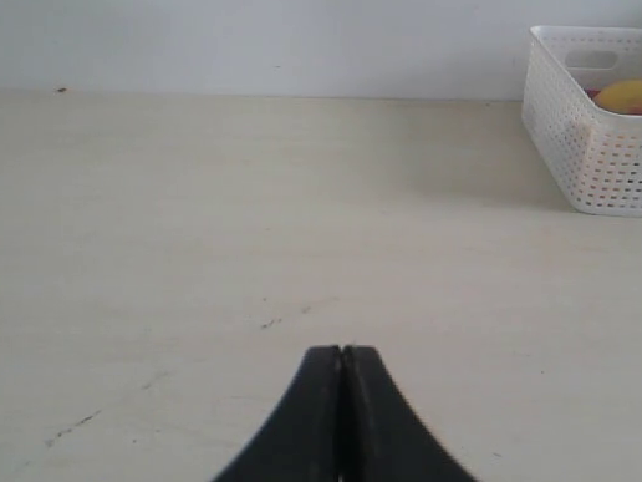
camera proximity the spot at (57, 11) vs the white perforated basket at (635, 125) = The white perforated basket at (635, 125).
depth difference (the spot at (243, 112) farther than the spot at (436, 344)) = 10.3 inches.
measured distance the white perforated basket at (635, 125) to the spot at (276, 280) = 10.8 inches.
